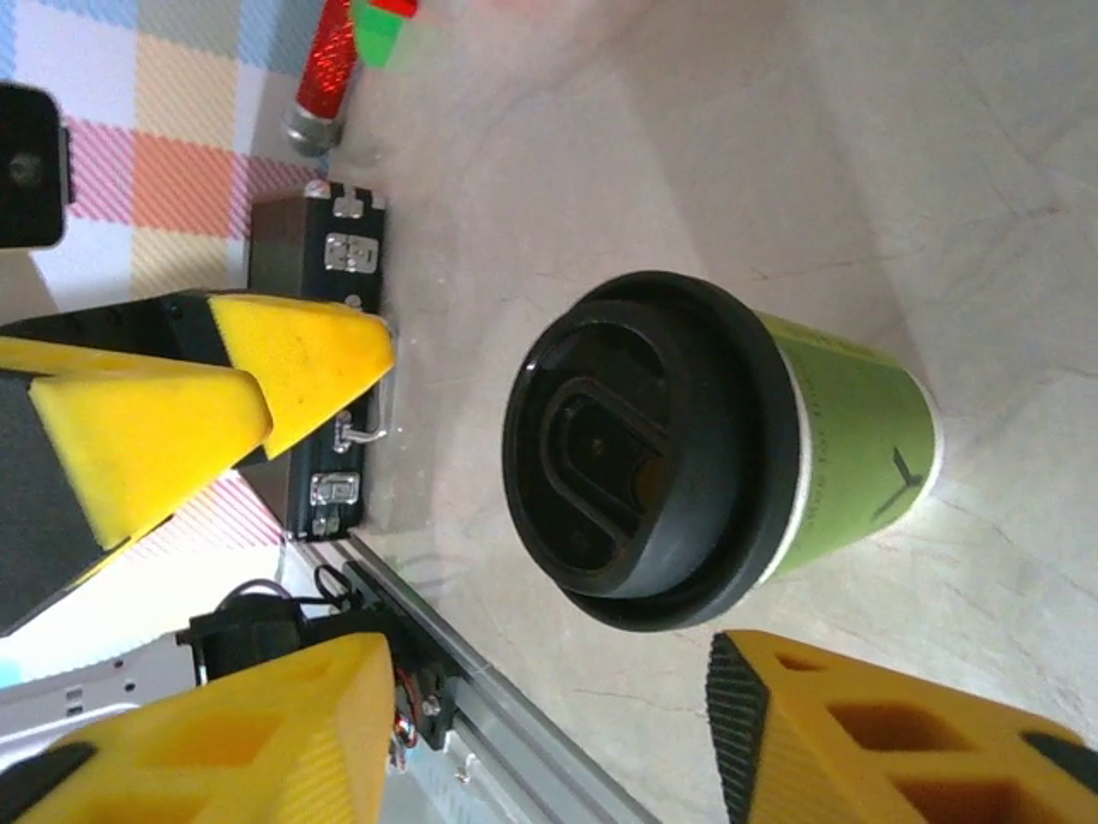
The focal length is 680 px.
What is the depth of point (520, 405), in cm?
17.8
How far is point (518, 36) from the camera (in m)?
0.405
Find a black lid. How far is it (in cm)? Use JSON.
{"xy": [654, 438], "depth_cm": 14.3}
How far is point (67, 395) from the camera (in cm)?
12.2
